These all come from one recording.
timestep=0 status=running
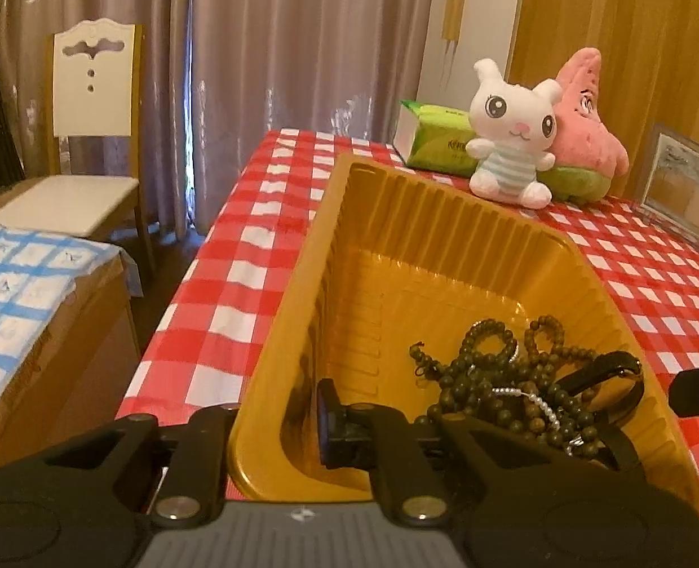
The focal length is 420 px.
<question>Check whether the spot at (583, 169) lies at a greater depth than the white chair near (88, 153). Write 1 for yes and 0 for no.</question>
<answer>0</answer>
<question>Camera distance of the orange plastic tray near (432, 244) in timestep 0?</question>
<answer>Seen from the camera, the orange plastic tray near (432, 244) in timestep 0 lies at a depth of 13.1 inches.</answer>
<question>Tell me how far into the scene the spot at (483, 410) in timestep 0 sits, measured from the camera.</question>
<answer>The distance from the camera to the spot at (483, 410) in timestep 0 is 7.7 inches.</answer>
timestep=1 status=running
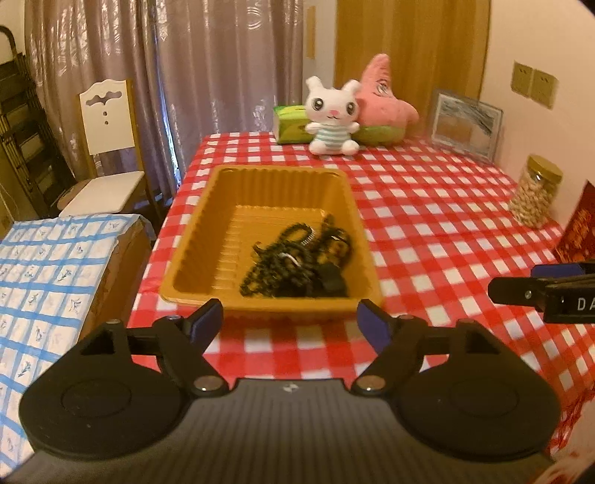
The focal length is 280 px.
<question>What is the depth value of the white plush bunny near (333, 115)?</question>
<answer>From where the picture was taken, the white plush bunny near (333, 115) is about 22.9 inches away.</answer>
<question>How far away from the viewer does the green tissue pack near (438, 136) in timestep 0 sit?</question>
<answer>Along the camera's viewing axis, the green tissue pack near (438, 136) in timestep 0 is 21.3 inches out.</answer>
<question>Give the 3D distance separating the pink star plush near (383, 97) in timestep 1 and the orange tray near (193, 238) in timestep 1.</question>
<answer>A straight line from the pink star plush near (383, 97) in timestep 1 to the orange tray near (193, 238) in timestep 1 would be 23.1 inches long.</answer>
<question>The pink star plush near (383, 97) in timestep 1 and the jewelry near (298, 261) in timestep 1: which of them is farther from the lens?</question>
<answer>Depth comparison of the pink star plush near (383, 97) in timestep 1 and the jewelry near (298, 261) in timestep 1: the farther is the pink star plush.</answer>
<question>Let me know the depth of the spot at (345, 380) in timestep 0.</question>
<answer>The distance from the camera to the spot at (345, 380) in timestep 0 is 9.1 inches.</answer>
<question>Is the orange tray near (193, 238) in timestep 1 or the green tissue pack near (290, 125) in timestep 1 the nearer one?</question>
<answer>Between the orange tray near (193, 238) in timestep 1 and the green tissue pack near (290, 125) in timestep 1, the one closer to the camera is the orange tray.</answer>
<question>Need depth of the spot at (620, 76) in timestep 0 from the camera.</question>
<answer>The depth of the spot at (620, 76) in timestep 0 is 22.4 inches.</answer>
